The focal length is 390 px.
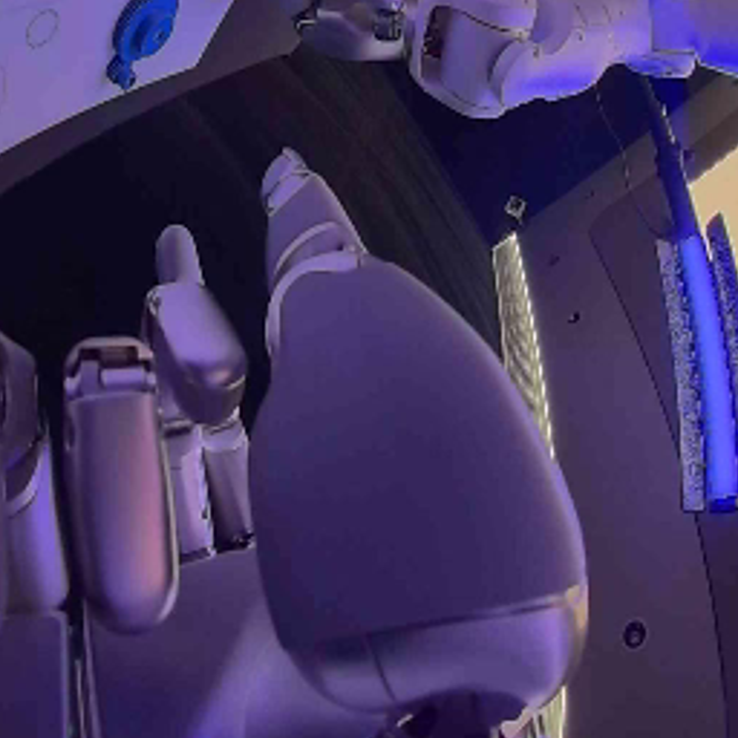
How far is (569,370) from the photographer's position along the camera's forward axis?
1.781m

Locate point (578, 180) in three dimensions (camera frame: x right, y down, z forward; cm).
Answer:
(159.9, -105.7, 259.1)

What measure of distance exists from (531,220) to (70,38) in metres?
3.019

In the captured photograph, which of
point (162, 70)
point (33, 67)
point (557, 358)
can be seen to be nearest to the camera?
point (33, 67)

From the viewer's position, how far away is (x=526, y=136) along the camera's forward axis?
8.251 ft

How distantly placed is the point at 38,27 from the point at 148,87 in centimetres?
20.8

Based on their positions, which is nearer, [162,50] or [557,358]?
[162,50]

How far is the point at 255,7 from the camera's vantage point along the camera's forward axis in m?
0.381

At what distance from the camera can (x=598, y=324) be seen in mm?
1796

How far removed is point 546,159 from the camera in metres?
2.561

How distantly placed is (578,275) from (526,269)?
1.419ft

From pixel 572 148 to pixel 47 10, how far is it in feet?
10.228

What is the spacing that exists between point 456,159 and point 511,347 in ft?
3.844

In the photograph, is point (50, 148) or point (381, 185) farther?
point (381, 185)

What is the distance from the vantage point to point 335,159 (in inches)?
56.40

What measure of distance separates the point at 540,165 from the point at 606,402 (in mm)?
1650

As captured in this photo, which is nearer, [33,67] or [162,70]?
[33,67]

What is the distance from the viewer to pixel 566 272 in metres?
2.174

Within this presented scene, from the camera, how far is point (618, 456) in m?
1.386

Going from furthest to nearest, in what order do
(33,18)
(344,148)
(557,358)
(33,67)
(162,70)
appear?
(557,358)
(344,148)
(162,70)
(33,67)
(33,18)

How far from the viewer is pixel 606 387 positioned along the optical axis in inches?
62.38

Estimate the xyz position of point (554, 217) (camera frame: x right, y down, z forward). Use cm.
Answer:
(134.4, -81.0, 255.4)

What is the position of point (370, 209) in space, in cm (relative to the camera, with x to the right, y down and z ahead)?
(1.7, -52.2, 154.4)
